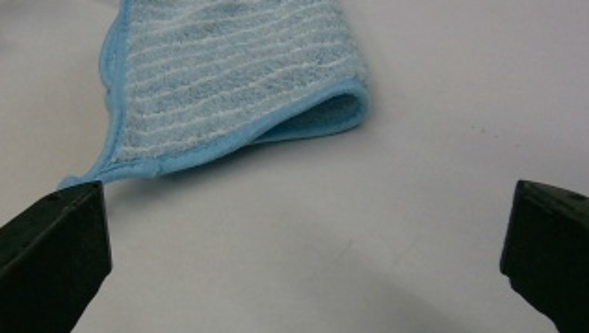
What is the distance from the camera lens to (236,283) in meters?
0.160

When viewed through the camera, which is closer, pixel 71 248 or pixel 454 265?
pixel 71 248

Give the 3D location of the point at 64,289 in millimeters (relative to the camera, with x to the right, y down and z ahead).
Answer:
(-41, 22, 70)

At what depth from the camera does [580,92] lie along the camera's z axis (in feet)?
0.619

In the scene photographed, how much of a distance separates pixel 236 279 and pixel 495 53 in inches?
6.81

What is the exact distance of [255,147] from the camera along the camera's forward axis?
20.6 centimetres

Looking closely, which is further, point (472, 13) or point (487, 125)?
point (472, 13)

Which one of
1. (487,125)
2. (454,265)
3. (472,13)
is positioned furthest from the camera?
(472,13)

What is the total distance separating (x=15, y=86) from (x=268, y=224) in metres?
0.257

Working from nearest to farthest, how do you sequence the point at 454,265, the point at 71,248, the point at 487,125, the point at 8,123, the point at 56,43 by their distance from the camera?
the point at 71,248 → the point at 454,265 → the point at 487,125 → the point at 8,123 → the point at 56,43

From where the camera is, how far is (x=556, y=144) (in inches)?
6.82

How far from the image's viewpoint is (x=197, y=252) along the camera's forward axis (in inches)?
6.79

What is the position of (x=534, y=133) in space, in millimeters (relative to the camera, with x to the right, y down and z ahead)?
(102, -14, 179)

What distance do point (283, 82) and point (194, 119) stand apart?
0.048 m

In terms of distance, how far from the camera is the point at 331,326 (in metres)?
0.143

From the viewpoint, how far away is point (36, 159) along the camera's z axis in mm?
236

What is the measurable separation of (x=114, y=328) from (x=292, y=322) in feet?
0.239

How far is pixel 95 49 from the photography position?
31.1 centimetres

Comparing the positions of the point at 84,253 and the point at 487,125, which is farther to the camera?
the point at 487,125

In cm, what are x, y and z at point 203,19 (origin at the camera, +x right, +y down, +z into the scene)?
(-5.6, -9.0, 24.4)

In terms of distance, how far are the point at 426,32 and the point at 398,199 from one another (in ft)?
0.389

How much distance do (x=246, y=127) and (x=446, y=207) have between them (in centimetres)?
9.4

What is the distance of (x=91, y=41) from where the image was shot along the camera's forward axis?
320 millimetres
